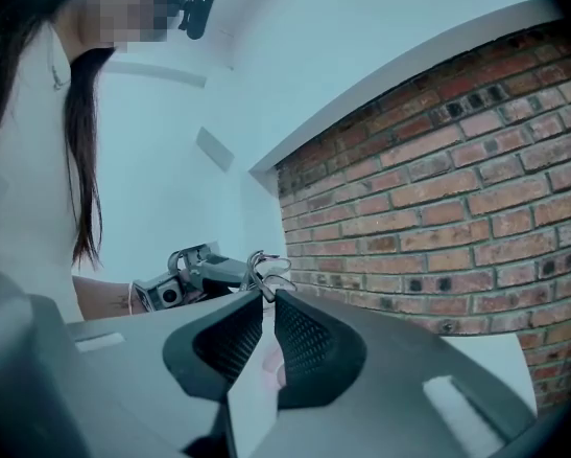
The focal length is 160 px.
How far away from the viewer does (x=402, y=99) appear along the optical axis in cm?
33.6

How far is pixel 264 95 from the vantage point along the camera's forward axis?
0.562m

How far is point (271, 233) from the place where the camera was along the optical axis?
29.86 inches

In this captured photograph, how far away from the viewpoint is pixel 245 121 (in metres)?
0.679

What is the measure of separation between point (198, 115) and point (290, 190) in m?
0.660

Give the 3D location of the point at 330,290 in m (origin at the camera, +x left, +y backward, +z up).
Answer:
(-0.172, -0.584, -0.234)

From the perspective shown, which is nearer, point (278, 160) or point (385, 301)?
point (385, 301)

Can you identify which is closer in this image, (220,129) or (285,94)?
(285,94)

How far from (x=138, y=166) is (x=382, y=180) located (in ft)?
3.097

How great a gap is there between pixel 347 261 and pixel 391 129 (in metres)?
0.452

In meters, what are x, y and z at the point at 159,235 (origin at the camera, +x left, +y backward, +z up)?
(0.520, -0.540, -0.038)

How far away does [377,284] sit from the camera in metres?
0.448

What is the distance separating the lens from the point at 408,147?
1.176ft

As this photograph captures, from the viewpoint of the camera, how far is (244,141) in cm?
69.5

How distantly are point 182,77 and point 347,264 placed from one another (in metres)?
1.322

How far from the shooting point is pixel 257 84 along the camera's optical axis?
1.951 feet

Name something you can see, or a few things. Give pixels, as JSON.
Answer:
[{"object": "wire", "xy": [267, 267]}]

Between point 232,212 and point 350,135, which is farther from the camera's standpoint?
point 232,212
